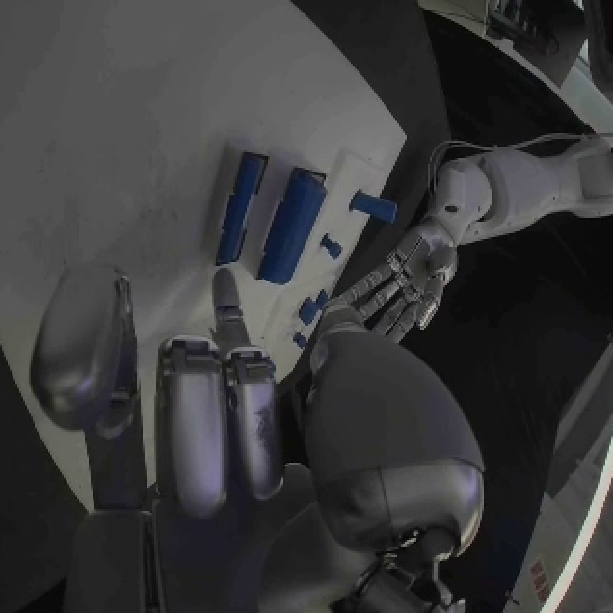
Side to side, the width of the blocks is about 0.026 meters.
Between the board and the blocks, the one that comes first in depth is the board.
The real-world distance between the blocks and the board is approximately 0.133 meters.
